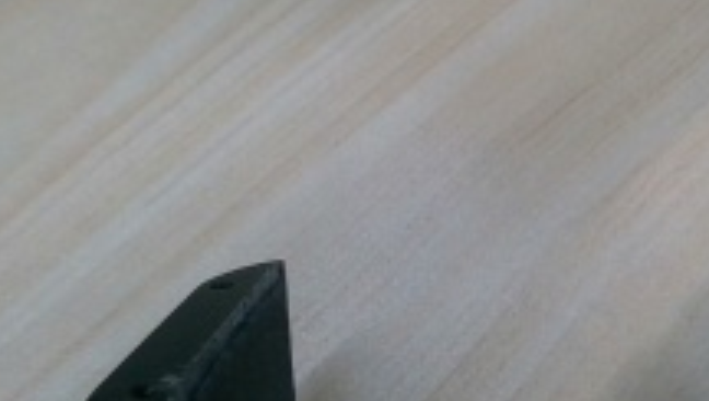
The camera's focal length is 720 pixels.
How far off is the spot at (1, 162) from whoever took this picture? Roughly 14.2 centimeters.
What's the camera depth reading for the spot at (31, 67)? Depth: 15.3 centimeters.
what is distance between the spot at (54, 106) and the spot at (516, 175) That's roughly 8.9 centimeters.
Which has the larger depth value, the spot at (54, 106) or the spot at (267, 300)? The spot at (54, 106) is deeper.
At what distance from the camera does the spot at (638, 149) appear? Maybe 13.0 centimeters.
